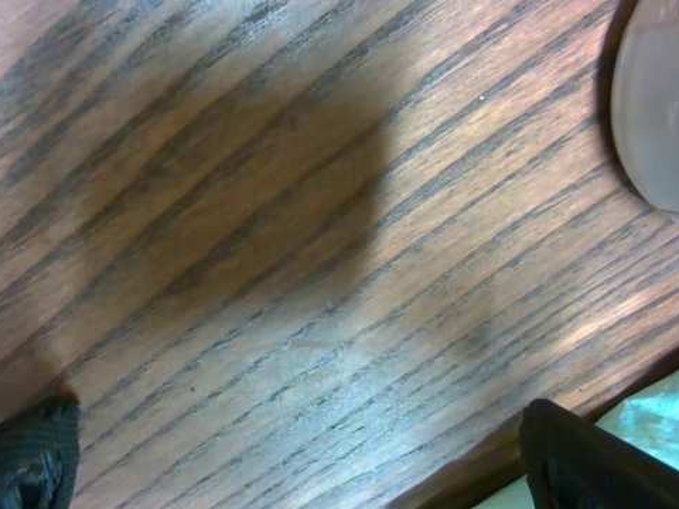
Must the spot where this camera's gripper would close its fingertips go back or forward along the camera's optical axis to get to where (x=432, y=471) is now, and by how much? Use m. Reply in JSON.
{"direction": "forward", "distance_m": 0.025}

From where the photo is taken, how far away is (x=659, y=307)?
0.389 feet

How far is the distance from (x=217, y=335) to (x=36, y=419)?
0.114ft

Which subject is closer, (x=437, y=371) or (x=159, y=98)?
(x=159, y=98)

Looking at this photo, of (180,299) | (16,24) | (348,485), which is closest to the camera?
(16,24)

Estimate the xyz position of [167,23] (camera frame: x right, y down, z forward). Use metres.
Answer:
(-0.029, -0.039, 0.074)

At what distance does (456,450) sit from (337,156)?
81mm

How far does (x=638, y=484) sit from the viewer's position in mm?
67

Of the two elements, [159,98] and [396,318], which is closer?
[159,98]

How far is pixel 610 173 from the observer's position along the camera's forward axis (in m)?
0.103

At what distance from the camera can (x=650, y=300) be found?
4.62 inches

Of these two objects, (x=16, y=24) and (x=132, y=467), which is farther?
(x=132, y=467)

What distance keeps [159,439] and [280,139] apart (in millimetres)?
70

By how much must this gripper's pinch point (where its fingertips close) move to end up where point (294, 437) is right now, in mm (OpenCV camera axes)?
(-3, 8, 12)

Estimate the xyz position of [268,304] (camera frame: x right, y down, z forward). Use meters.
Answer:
(-0.015, 0.010, 0.095)

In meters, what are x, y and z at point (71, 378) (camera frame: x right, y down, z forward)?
(-0.055, 0.025, 0.090)

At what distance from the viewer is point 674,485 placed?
0.211 ft

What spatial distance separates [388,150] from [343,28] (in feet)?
0.077

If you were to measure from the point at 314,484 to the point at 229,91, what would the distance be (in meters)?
0.092

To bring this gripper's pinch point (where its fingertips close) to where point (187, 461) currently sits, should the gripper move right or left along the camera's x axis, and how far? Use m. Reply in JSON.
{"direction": "left", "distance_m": 0.028}

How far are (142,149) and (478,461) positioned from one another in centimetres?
11.1

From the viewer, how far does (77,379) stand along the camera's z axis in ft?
0.296

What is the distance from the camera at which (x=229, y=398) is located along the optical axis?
3.92 inches

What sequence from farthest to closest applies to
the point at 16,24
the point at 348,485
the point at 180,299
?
the point at 348,485 > the point at 180,299 > the point at 16,24

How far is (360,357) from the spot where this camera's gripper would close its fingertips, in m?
0.019

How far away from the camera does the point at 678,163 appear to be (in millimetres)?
85

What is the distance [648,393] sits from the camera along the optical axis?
123mm
